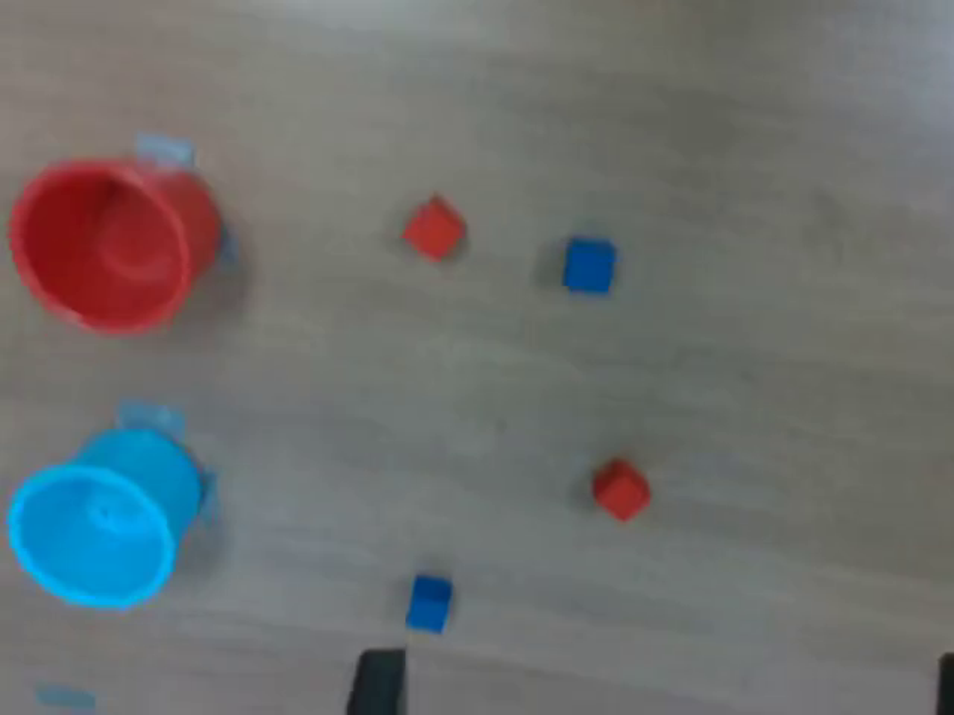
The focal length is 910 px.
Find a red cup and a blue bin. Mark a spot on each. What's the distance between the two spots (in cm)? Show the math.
Red cup: pixel (114, 237), depth ≈ 54.1 cm
Blue bin: pixel (97, 522), depth ≈ 61.5 cm
Offset in the image plane ≈ 18.5 cm
Depth offset = 61.5 − 54.1 = 7.4 cm
Distance = √(offset in the image plane² + depth offset²) = √(18.5² + 7.4²) = 19.9 cm
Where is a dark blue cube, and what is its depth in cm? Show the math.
Location: (591, 256)
Edge pixels: (586, 292), (592, 239)
Size in the image = √((592 − 586)² + (292 − 239)²) = 53 px
Real size ≈ 3.1 cm
Distance from the camera = focal length × real size ÷ size in the image = 910 × 3.1 ÷ 53 = 53.2 cm
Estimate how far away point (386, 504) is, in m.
0.606
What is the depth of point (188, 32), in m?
0.503
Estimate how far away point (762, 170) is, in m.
0.511
